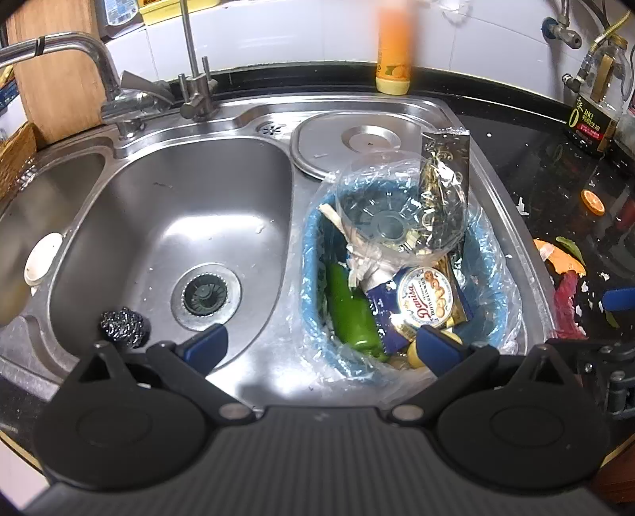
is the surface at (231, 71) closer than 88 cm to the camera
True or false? true
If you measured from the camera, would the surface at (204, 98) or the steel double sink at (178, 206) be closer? surface at (204, 98)
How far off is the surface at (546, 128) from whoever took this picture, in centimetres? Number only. 40.0
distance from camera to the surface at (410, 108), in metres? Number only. 0.398
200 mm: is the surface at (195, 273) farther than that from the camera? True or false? true
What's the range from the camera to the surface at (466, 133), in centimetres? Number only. 27.6
